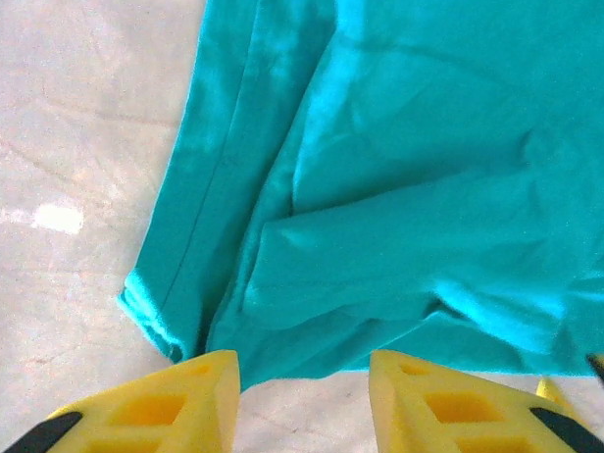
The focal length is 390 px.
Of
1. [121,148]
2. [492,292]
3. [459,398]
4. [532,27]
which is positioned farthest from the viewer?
[492,292]

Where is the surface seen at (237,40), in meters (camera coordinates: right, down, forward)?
(-0.021, -0.060, 0.124)

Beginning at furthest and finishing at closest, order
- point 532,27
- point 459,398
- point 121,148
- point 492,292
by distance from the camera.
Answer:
point 492,292 → point 532,27 → point 121,148 → point 459,398

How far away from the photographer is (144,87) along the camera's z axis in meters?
0.124

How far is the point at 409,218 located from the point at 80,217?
0.122 m

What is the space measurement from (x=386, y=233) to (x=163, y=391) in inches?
4.08

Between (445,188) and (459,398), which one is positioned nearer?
(459,398)

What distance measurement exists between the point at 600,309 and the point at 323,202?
213 mm

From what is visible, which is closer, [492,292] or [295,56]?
[295,56]

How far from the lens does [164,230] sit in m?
0.137

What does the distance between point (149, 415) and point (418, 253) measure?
119mm

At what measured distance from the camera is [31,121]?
0.389 ft

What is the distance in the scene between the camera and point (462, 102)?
0.159 meters

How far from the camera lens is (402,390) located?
70 mm

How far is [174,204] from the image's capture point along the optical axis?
13.6 cm

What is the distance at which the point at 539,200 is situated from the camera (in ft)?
0.570

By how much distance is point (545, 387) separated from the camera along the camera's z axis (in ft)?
0.657

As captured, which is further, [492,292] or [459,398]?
[492,292]

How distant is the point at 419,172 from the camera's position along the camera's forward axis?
6.28 inches

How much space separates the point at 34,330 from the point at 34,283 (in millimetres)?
22

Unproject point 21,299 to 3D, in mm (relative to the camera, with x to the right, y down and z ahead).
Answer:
(-104, 27, 141)

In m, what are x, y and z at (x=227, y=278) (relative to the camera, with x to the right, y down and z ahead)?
(-0.030, 0.021, 0.155)

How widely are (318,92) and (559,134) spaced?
121mm
